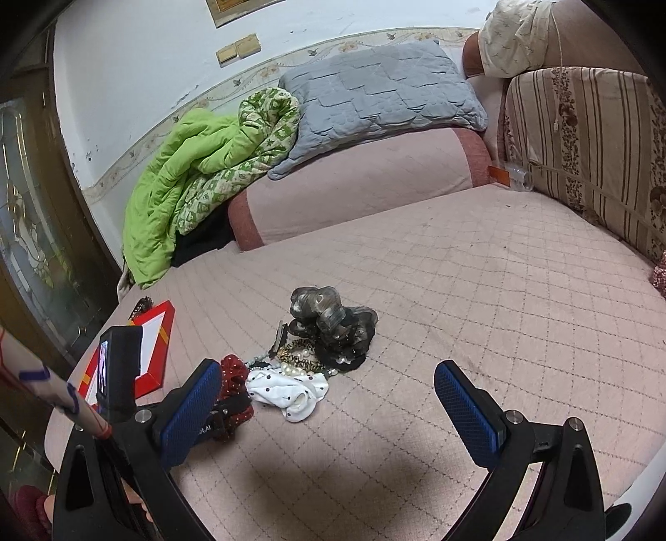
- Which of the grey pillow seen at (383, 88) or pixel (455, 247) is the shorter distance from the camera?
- pixel (455, 247)
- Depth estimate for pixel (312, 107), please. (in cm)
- 57.9 cm
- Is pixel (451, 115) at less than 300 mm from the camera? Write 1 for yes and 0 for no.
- 0
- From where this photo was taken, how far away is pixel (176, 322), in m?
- 0.474 m
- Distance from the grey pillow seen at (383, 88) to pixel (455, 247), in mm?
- 532 mm
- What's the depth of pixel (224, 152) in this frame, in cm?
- 64.4 cm
